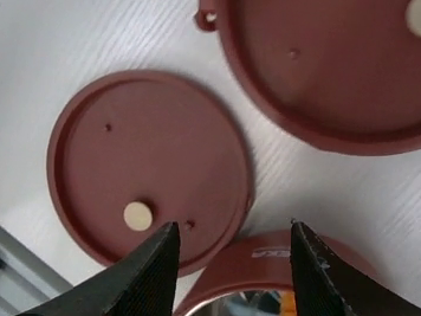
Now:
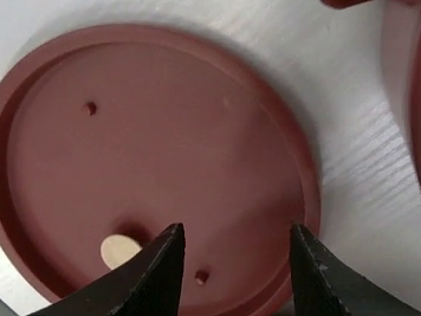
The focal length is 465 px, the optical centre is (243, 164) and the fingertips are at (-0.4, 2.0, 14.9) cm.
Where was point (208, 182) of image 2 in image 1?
[182, 160]
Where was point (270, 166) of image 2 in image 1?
[217, 141]
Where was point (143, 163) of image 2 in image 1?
[142, 156]
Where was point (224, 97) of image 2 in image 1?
[184, 107]
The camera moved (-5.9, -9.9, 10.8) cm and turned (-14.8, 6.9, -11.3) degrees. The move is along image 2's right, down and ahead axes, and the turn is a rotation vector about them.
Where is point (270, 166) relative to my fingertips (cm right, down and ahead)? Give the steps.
In image 1: (217, 141)
Lens distortion: small
With the camera's turn undone = (217, 141) rotated by (14.8, -6.9, 11.3) degrees = (175, 5)
Parallax in y = 5 - 166 = -161 px
Pixels from centre = 5 - 164 = -159 px
Depth = (focal length * move down - pixels from centre * move ahead) / parallax = (465 * (-9.9) - (-159) * 10.8) / (-161) = (-4603.5 - (-1717.2)) / (-161) = -2886.3 / (-161) = 17.9 cm
Right of the camera = (x - centre x) * depth / focal length = (270 - 243) * 17.9 / 465 = 1.0 cm
Down from the camera = (y - centre y) * depth / focal length = (166 - 164) * 17.9 / 465 = 0.1 cm
Offset = (right, down, depth) - fingertips = (1.0, 0.1, 17.9) - (-0.4, 2.0, 14.9) = (1.4, -1.9, 3.0) cm
Is that point where the fingertips would close? no
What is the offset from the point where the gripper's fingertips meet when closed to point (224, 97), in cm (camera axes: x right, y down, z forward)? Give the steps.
In image 1: (184, 107)
Lens distortion: small
With the camera's turn undone = (184, 107) rotated by (14.8, -6.9, 11.3) degrees = (146, -42)
Parallax in y = -42 - 97 = -139 px
Pixels from centre = -42 - 164 = -206 px
Depth = (focal length * move down - pixels from centre * move ahead) / parallax = (465 * (-9.9) - (-206) * 10.8) / (-139) = (-4603.5 - (-2224.8)) / (-139) = -2378.7 / (-139) = 17.1 cm
Right of the camera = (x - centre x) * depth / focal length = (224 - 243) * 17.1 / 465 = -0.7 cm
Down from the camera = (y - centre y) * depth / focal length = (97 - 164) * 17.1 / 465 = -2.5 cm
Offset = (right, down, depth) - fingertips = (-0.7, -2.5, 17.1) - (-0.4, 2.0, 14.9) = (-0.3, -4.5, 2.2) cm
Is that point where the fingertips would close? no
